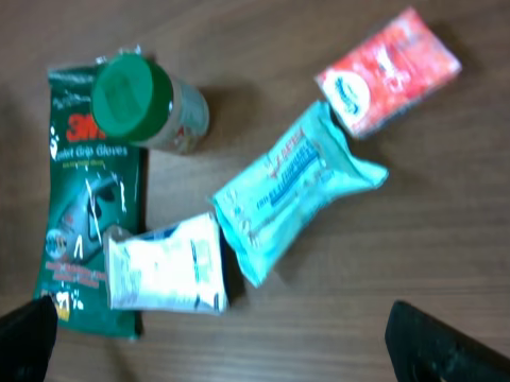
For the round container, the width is 6 centimetres.
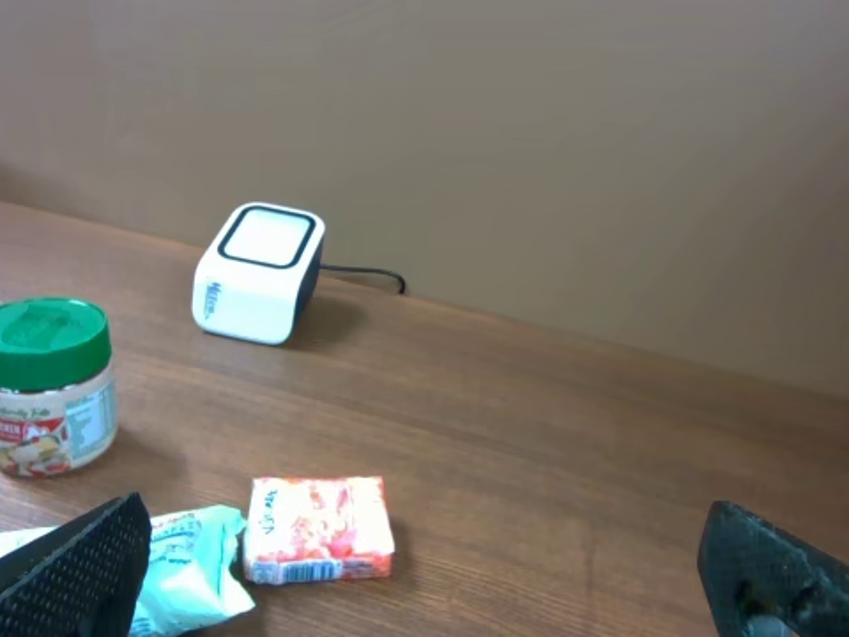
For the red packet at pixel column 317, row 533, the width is 5 centimetres.
